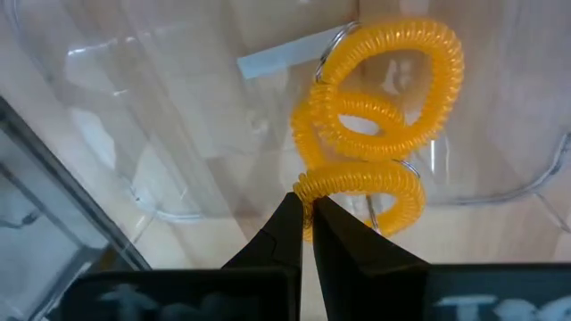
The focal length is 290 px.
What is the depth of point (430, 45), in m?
0.094
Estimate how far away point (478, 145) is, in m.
0.127
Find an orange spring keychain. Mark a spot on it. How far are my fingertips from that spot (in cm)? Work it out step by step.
Where the fingertips would meet: at (312, 209), depth: about 10.9 cm
Orange spring keychain: at (376, 174), depth: about 10.3 cm
Forward = object depth - fingertip depth = 10.3 - 10.9 = -0.6 cm
Right of the fingertips: about 2.2 cm
Down from the fingertips: about -1.3 cm
Total distance = sqrt(forward^2 + right^2 + down^2) = sqrt((-0.6)^2 + 2.2^2 + (-1.3)^2) = 2.6 cm
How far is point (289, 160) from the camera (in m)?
0.150
